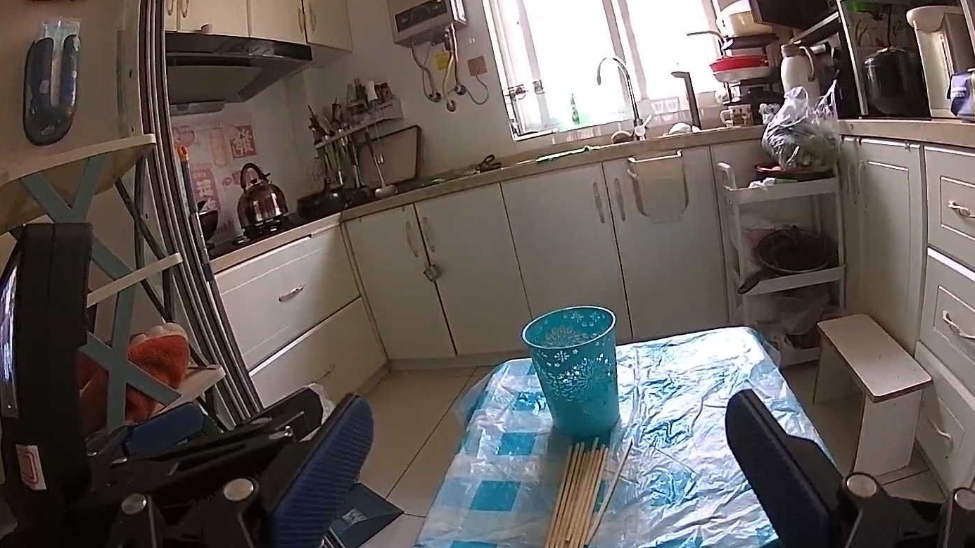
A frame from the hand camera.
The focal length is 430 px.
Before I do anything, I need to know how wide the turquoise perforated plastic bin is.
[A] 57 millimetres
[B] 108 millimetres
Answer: B
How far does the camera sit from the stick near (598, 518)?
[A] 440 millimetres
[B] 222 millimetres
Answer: A
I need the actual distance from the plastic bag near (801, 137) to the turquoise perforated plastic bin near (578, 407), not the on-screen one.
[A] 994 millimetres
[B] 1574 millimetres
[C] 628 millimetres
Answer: A
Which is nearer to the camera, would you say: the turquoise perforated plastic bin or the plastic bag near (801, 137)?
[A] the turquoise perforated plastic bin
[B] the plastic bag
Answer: A
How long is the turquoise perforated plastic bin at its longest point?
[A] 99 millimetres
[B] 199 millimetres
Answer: B
